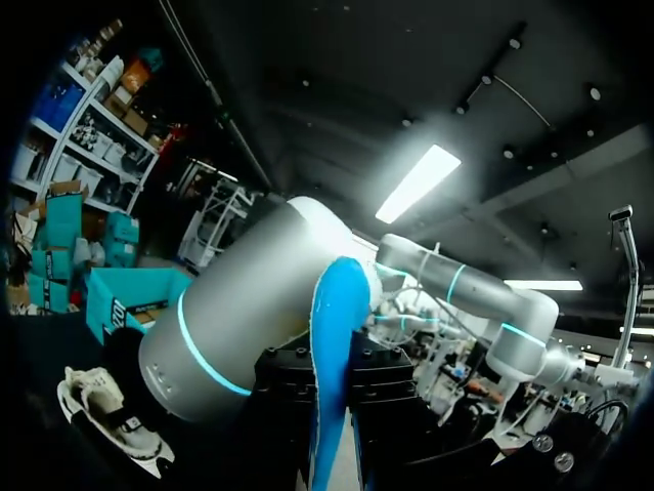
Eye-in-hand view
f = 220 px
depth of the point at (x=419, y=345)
approximately 10.4 ft
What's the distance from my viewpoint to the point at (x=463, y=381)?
approximately 5.1 ft
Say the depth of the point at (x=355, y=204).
approximately 15.8 ft
